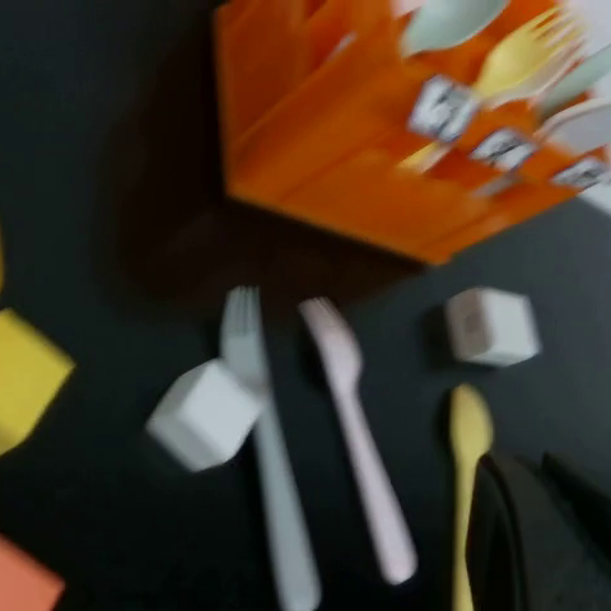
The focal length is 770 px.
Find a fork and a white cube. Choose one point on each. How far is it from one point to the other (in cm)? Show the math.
Fork: pixel (335, 340), depth ≈ 46.1 cm
White cube: pixel (205, 416), depth ≈ 35.2 cm
Difference across the image ≈ 8.1 cm
Depth difference = 46.1 - 35.2 = 10.9 cm
Total distance = √(difference across the image² + depth difference²) = √(8.1² + 10.9²) = 13.6 cm
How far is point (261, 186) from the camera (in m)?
0.443
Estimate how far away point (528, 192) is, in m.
0.480
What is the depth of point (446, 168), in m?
0.451
